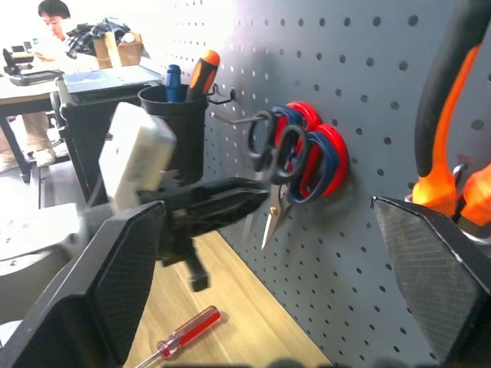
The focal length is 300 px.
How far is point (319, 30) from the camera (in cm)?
25.0
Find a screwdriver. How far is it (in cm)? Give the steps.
Pixel: (207, 65)
Edges: (195, 99), (212, 49)
Size in the image = sqrt((212 - 195)^2 + (99 - 49)^2) = 53 px
Real size ≈ 6.0 cm
Distance = focal length * real size / size in the image = 300 * 6.0 / 53 = 34.0 cm
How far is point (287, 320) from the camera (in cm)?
40.5
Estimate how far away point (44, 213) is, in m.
0.223
